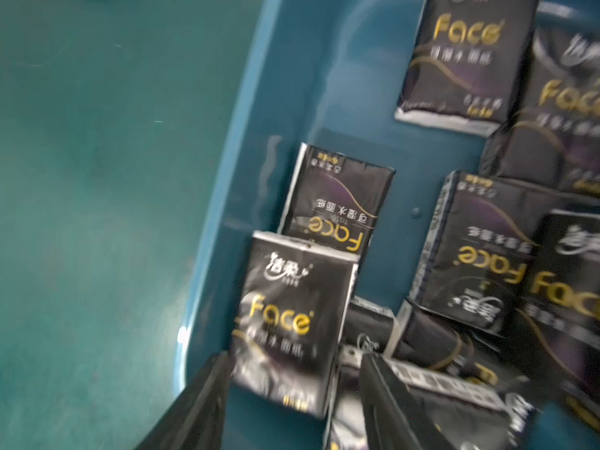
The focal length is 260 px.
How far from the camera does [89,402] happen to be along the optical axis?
0.586ft

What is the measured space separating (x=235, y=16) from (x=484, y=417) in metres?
0.231

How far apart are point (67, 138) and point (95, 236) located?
0.072 metres

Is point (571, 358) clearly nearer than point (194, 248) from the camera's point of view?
Yes

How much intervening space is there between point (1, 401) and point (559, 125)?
38.7 centimetres

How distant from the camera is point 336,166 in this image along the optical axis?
12.6cm

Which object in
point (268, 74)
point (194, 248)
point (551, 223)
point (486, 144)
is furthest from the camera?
point (194, 248)

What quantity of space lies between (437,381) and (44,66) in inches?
12.28

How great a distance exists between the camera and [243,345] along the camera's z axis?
11.2 cm

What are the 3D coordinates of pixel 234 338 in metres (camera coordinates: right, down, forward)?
(-0.029, 0.046, 0.113)

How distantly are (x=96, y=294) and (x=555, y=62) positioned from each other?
286 millimetres

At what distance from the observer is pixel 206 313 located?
96 mm

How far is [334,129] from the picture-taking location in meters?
0.152

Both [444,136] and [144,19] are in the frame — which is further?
[144,19]

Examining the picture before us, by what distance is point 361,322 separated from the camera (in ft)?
0.423

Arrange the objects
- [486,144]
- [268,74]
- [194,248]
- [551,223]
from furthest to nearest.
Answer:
[194,248] > [486,144] > [551,223] > [268,74]

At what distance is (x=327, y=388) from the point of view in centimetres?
10.8

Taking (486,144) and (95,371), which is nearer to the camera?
(486,144)

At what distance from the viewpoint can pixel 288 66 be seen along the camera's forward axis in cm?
10.6

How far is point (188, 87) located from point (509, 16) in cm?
17.4

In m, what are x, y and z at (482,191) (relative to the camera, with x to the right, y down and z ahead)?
(0.080, -0.014, 0.122)

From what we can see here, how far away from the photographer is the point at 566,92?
122mm

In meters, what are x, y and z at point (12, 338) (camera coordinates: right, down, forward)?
(-0.221, 0.081, 0.188)
